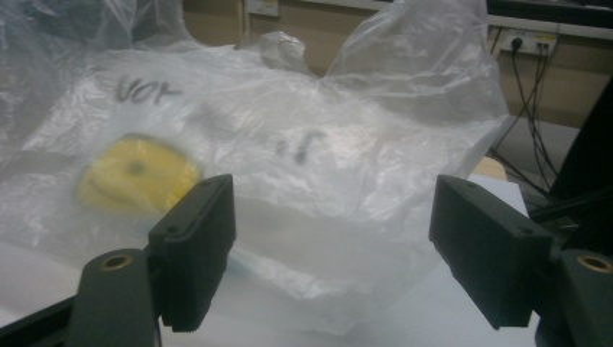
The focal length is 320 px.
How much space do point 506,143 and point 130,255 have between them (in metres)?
1.77

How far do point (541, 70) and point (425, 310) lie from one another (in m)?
1.46

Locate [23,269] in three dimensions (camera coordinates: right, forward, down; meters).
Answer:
(-0.219, 0.243, 0.075)

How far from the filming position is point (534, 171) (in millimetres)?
1466

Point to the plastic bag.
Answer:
[289,180]

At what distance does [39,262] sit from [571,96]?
1.72 m

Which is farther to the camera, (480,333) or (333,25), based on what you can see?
(333,25)

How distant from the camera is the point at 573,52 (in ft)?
3.99

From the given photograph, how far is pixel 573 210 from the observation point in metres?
1.09

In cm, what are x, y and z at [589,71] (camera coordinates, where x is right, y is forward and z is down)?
(111.3, 122.9, -40.1)

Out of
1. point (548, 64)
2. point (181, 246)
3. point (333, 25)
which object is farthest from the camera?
point (333, 25)

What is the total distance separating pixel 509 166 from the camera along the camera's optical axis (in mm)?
1543

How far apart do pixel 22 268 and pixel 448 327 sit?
32.6 cm

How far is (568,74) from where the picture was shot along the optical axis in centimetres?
125.4

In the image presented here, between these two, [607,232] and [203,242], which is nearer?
[203,242]

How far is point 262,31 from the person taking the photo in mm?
1664

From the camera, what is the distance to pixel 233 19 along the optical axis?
5.526 feet

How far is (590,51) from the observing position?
1198 millimetres
